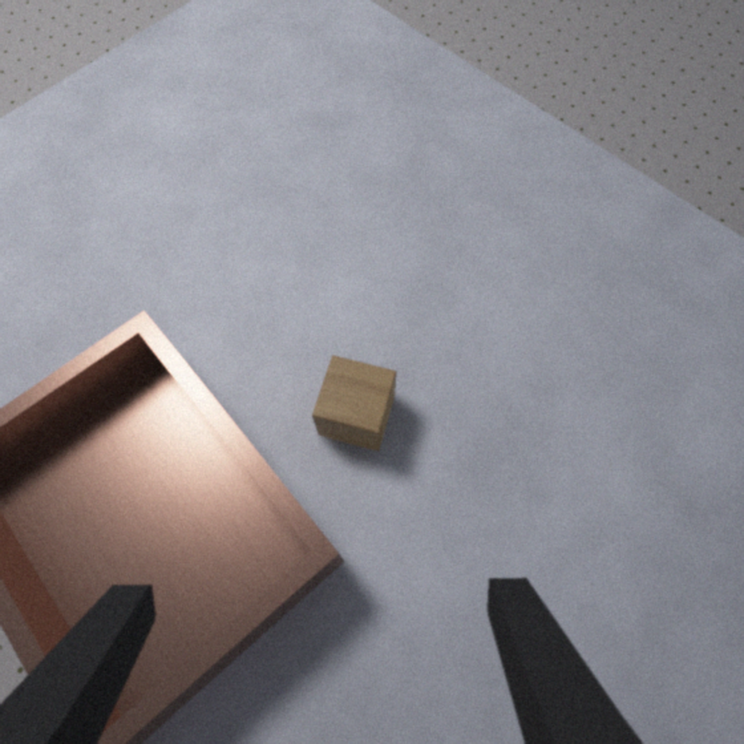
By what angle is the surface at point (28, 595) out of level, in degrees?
90

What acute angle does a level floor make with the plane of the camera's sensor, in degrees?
23

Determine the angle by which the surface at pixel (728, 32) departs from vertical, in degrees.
90

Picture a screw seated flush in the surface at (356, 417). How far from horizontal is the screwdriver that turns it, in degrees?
89

